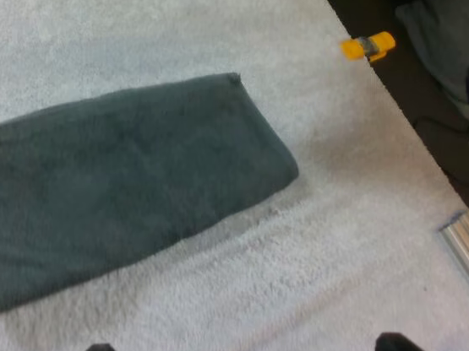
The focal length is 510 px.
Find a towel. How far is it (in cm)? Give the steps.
Position in the image: (114, 182)
Edge pixels: (89, 99), (147, 255)
Size in pixels = √((147 - 89)² + (255 - 99)²) = 166 px
Real size ≈ 12.0 cm
Depth = focal length × real size / size in pixels = 510 × 12.0 / 166 = 36.9 cm
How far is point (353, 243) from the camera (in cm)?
46.3
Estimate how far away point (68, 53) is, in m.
0.379
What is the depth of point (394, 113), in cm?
59.1
